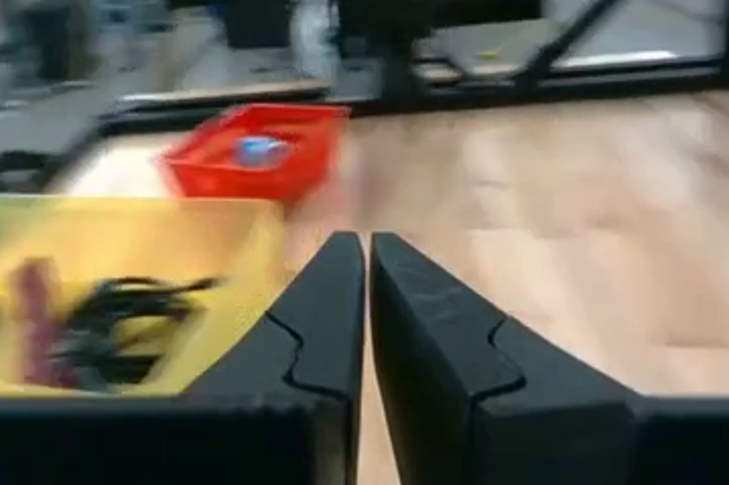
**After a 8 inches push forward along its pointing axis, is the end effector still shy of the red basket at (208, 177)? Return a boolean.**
True

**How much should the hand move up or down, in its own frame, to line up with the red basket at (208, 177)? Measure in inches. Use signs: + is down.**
6

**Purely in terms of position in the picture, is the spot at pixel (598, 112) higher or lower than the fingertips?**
Higher

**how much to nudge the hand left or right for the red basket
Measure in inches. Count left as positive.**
4

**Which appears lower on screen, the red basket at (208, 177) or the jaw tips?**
The jaw tips

